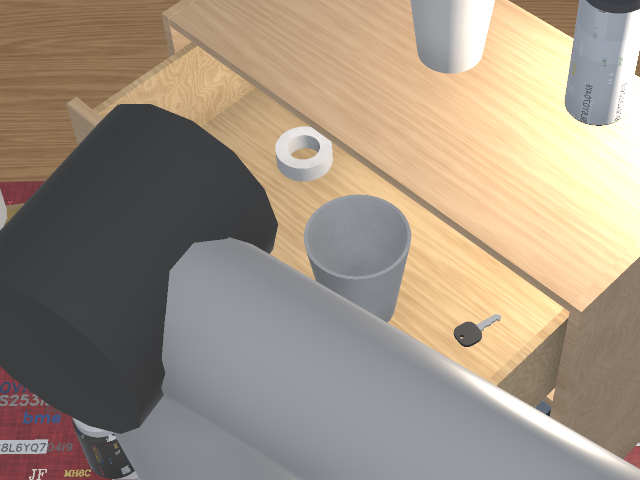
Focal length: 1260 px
How far away does the key at pixel (473, 331) sit from the point where this was shot in inches? No need to be exact. The camera depth at the key at pixel (473, 331) is 43 inches.
Please tell me the depth of the cup at pixel (360, 250) as seen from the camera. (in inches) No need to be exact. The distance from the camera to the cup at pixel (360, 250) is 44 inches.
distance from camera to pixel (66, 396) in inches? No need to be exact. Measured from the camera, pixel (66, 396) is 23 inches away.
Compute the depth of pixel (605, 434) in camera coordinates. (in inches) No need to be exact. The distance between the lens and pixel (605, 434) is 48 inches.
Give me the range from the camera to pixel (568, 419). (in inches) No need to be exact. The estimated depth of pixel (568, 419) from the camera is 43 inches.
whats closer to the camera pixel (619, 445) or pixel (356, 300) Between pixel (619, 445) and pixel (356, 300), the one more in the foreground is pixel (356, 300).
Calculate the distance from the cup at pixel (360, 250) to the key at pixel (473, 331). (in inches) No need to be exact. Straight-line distance, the cup at pixel (360, 250) to the key at pixel (473, 331): 5 inches.
Work out how far pixel (636, 433) is from the camera's viewpoint. (in inches) No need to be exact. Relative to the camera, pixel (636, 433) sits at a depth of 52 inches.
